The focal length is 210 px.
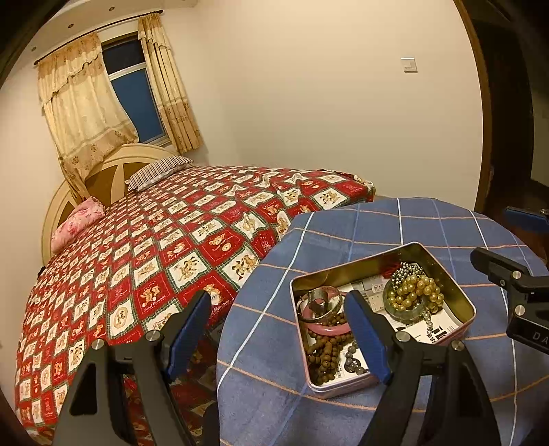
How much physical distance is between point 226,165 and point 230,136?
36.6 centimetres

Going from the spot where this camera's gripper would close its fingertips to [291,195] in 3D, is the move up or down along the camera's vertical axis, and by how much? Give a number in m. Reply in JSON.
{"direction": "up", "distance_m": 0.148}

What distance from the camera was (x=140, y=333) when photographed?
0.975ft

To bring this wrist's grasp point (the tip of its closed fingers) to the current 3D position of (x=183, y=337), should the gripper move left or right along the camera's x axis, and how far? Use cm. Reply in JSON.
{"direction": "left", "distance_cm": 4.0}

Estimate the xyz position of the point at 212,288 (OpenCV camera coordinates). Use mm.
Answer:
(-118, 94, 365)

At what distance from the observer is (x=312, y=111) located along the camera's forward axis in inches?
56.79

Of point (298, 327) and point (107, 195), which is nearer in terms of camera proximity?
point (298, 327)

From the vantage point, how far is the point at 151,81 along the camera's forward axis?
1.436 m

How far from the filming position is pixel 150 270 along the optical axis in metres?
0.433

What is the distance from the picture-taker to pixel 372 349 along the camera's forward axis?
0.243ft

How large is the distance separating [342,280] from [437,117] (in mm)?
1260

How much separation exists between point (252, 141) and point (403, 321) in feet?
7.556

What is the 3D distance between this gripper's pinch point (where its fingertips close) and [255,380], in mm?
147

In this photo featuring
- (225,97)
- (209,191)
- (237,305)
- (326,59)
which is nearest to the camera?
(237,305)

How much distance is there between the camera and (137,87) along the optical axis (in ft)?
4.701

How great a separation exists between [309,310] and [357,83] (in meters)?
1.457

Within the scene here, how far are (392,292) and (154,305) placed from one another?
40.7cm

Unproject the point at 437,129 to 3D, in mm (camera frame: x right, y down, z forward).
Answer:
(958, -639, 862)

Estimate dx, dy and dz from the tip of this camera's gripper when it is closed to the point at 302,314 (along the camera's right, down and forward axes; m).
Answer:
(0.033, 0.063, 0.120)

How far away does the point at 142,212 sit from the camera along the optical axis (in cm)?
93.8

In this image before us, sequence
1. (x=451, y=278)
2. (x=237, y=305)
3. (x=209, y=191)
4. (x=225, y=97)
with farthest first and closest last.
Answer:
(x=225, y=97) → (x=209, y=191) → (x=237, y=305) → (x=451, y=278)

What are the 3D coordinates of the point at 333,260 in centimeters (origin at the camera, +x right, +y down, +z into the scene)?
(9.5, 4.0, 34.5)

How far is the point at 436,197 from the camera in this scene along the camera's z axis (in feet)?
3.649

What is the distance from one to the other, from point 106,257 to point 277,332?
2.482 ft

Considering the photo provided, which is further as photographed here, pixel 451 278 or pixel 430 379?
pixel 451 278

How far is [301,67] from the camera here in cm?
123.6

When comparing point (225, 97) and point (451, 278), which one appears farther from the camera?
point (225, 97)
